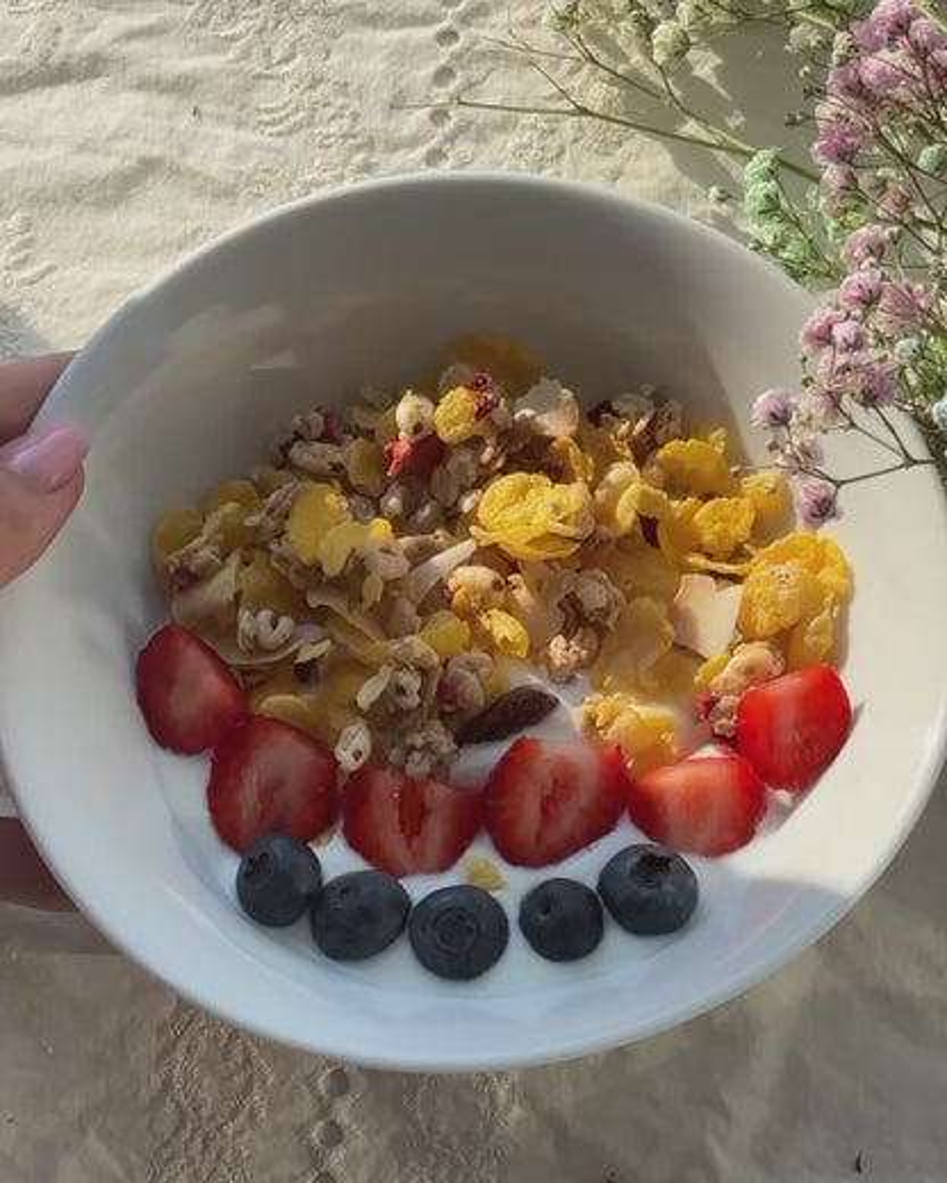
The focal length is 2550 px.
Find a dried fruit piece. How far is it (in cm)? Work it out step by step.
Location: (508, 715)
Opposite edges: (458, 740), (554, 695)
Apparent size = √((554 − 458)² + (740 − 695)²) = 106 px
True size ≈ 1.8 cm
Depth = focal length × true size / apparent size = 2550 × 1.8 / 106 = 43.3 cm
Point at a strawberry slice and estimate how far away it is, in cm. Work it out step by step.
Location: (554, 799)
Opposite edges: (490, 836), (622, 758)
Apparent size = √((622 − 490)² + (836 − 758)²) = 153 px
True size ≈ 2.5 cm
Depth = focal length × true size / apparent size = 2550 × 2.5 / 153 = 41.7 cm
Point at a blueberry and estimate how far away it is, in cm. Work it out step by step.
Location: (649, 890)
Opposite edges: (604, 867), (693, 911)
Apparent size = √((693 − 604)² + (911 − 867)²) = 99 px
True size ≈ 1.6 cm
Depth = focal length × true size / apparent size = 2550 × 1.6 / 99 = 41.2 cm
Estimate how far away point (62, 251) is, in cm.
49.3
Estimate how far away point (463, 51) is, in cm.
50.2
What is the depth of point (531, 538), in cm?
43.4
